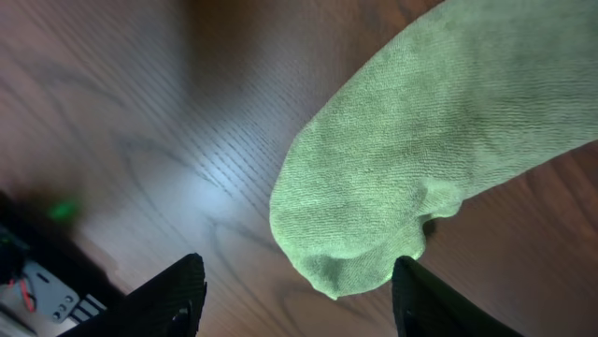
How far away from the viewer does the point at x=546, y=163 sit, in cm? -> 21.8 centimetres
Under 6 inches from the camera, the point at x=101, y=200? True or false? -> false
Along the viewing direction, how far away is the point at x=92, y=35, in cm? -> 24.7 centimetres
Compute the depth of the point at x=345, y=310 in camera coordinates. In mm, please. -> 298 millimetres
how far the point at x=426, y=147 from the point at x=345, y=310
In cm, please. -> 19.3 centimetres
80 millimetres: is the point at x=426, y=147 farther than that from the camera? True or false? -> true
